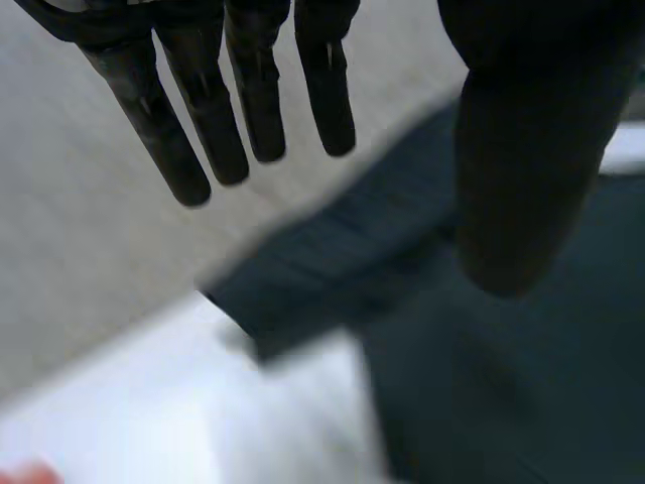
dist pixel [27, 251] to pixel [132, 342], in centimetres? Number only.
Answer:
19.0
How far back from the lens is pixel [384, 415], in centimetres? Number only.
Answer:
26.7
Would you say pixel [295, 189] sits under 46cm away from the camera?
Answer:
no
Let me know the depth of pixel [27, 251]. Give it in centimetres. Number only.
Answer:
53.1
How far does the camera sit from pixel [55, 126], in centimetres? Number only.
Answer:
52.6
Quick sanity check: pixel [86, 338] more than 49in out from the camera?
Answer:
no
